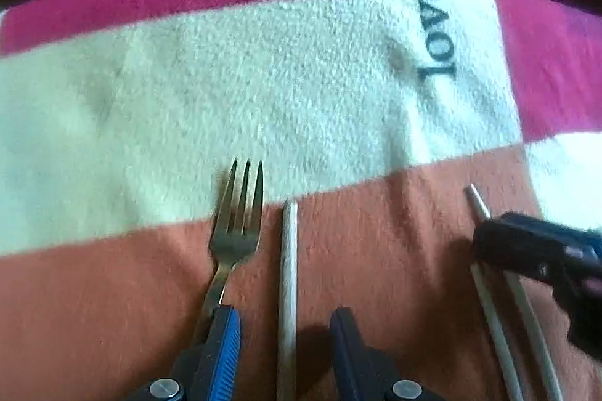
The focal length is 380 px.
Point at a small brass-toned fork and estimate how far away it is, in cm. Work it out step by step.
Pixel: (234, 239)
Opposite edges: (209, 244), (252, 254)
Span in the image = sqrt((252 - 209)**2 + (254 - 244)**2) = 44 px
Physical span ~ 1.6 cm
Depth = focal length * physical span / span in the image = 380 * 1.6 / 44 = 13.8 cm
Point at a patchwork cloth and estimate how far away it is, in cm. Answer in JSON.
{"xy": [5, 206], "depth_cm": 12.6}
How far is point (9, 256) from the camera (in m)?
0.12
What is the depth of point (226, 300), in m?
0.13
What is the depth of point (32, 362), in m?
0.11
